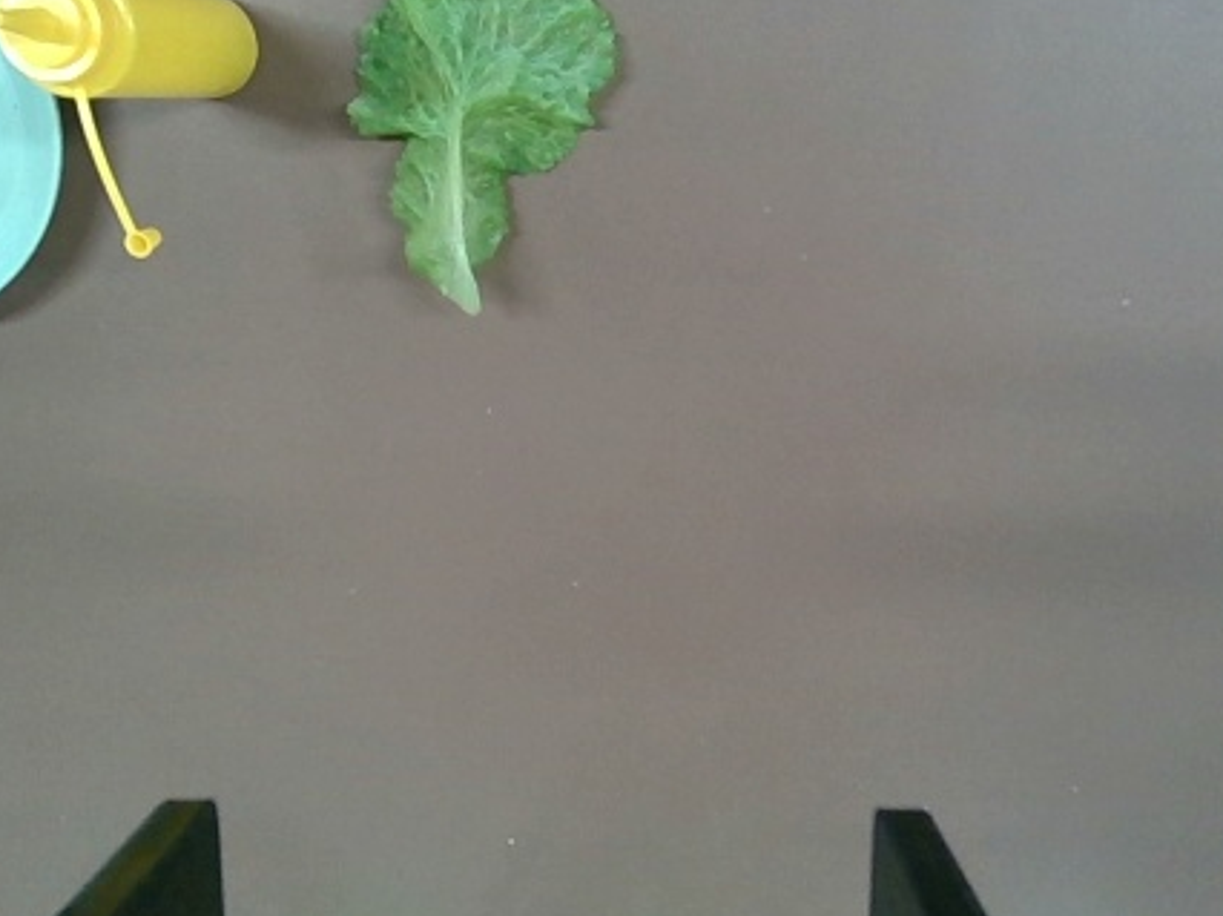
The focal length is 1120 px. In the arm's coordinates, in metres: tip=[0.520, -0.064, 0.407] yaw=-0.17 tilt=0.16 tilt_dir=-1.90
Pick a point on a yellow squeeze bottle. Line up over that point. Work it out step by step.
Yellow squeeze bottle: pixel (90, 30)
Going straight down, the gripper lands at: (621, 327)
Error right in the image ≈ -0.178 m
Error up in the image ≈ 0.134 m
Image right, in the arm's axes = (cos(yaw), sin(yaw)) = (cos(-0.17), sin(-0.17)) = (0.986, -0.169)
Image up, in the arm's axes = (-sin(yaw), cos(yaw)) = (0.169, 0.986)
Move = error right × image right + error up × image up = -0.178 × (0.986, -0.169) + 0.134 × (0.169, 0.986) = (-0.153, 0.162) m
New position = tip + move = (0.520, -0.064) + (-0.153, 0.162) = (0.367, 0.098) m
Length of the move = √((-0.153)² + 0.162²) = 0.223 m
Lined up to begin with (within 0.02 m)? 0.223 ≥ 0.02, so no
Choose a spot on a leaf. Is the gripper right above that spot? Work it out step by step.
Leaf: pixel (486, 64)
Going straight down, the gripper lands at: (621, 327)
Error right in the image ≈ -0.059 m
Error up in the image ≈ 0.126 m
Image right, in the arm's axes = (cos(yaw), sin(yaw)) = (cos(-0.17), sin(-0.17)) = (0.986, -0.169)
Image up, in the arm's axes = (-sin(yaw), cos(yaw)) = (0.169, 0.986)
Move = error right × image right + error up × image up = -0.059 × (0.986, -0.169) + 0.126 × (0.169, 0.986) = (-0.037, 0.134) m
New position = tip + move = (0.520, -0.064) + (-0.037, 0.134) = (0.483, 0.070) m
Length of the move = √((-0.037)² + 0.134²) = 0.139 m
Lined up (within 0.02 m)? 0.139 ≥ 0.02, so no
